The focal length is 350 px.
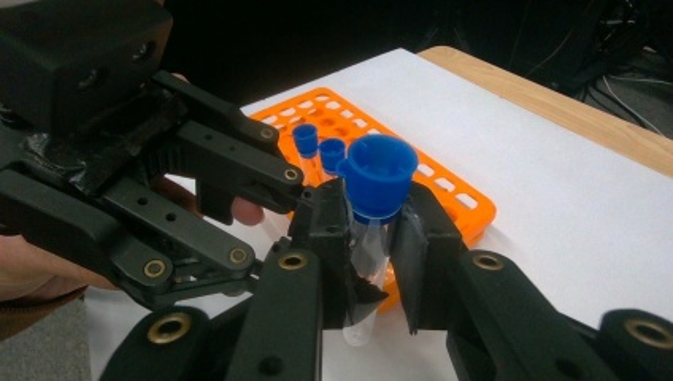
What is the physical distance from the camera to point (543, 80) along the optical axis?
1.398 meters

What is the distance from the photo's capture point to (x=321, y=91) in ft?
1.296

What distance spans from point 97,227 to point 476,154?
0.353 m

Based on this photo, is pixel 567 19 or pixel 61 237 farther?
pixel 567 19

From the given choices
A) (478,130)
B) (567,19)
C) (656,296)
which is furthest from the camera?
(567,19)

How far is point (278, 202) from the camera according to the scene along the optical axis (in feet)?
0.456

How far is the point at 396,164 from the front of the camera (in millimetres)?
78

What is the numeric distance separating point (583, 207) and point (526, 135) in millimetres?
109

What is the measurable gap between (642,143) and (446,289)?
0.457 m

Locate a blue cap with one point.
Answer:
(378, 177)

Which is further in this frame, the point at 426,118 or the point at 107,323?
the point at 426,118

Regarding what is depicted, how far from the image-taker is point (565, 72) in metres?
1.357

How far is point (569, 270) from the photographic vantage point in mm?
267

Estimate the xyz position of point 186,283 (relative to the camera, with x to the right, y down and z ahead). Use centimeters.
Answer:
(-4.5, 2.8, 10.4)

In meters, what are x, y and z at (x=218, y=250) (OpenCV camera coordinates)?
(-0.036, 0.019, 0.106)

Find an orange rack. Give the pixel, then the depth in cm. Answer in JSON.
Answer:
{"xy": [445, 191], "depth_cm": 27.1}

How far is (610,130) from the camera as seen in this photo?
1.342ft

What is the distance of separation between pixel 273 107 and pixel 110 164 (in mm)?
278

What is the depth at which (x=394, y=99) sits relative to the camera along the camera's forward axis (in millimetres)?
460
